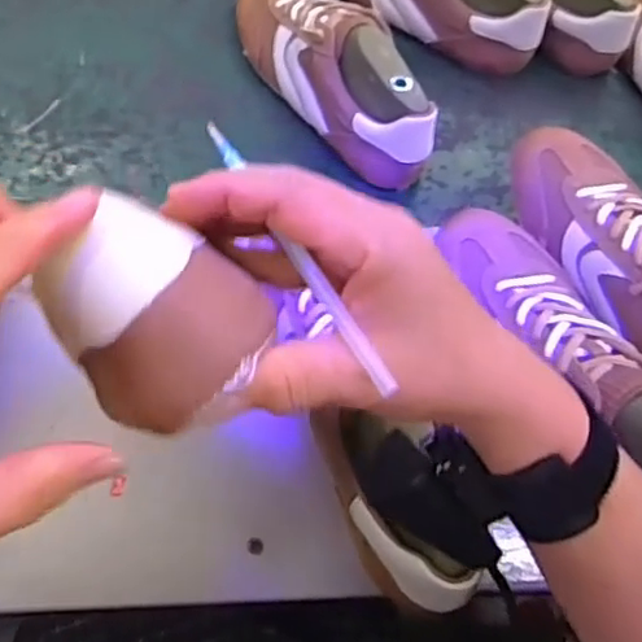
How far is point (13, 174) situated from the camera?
59.5 cm

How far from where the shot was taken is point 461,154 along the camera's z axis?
669 mm

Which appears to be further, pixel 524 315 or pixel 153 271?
pixel 524 315

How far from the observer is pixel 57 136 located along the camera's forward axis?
613mm

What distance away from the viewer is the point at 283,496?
0.47 meters

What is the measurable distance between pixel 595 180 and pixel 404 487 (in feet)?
1.01

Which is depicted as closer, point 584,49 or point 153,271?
point 153,271

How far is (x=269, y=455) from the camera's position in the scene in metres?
0.48

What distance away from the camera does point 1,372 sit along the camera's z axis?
446mm

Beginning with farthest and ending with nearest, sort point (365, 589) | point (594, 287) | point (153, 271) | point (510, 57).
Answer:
point (510, 57) → point (594, 287) → point (365, 589) → point (153, 271)

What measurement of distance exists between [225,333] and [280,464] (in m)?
0.24

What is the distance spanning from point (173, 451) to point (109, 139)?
0.29 meters

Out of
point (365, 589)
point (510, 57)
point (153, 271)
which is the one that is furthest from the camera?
point (510, 57)

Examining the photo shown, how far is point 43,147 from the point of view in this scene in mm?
608

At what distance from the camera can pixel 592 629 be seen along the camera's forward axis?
14.11 inches

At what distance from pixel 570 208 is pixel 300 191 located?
324mm

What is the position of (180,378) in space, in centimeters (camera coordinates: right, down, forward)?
(-4.5, 1.7, 24.0)

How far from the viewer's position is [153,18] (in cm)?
67.5

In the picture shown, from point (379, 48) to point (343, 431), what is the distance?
0.32 metres

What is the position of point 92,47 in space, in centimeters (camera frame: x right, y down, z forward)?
(-21.2, -25.4, 65.3)

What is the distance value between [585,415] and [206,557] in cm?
26.5

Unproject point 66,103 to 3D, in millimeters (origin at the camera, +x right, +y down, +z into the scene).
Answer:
(-225, -193, 627)

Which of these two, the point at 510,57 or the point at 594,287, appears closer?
the point at 594,287
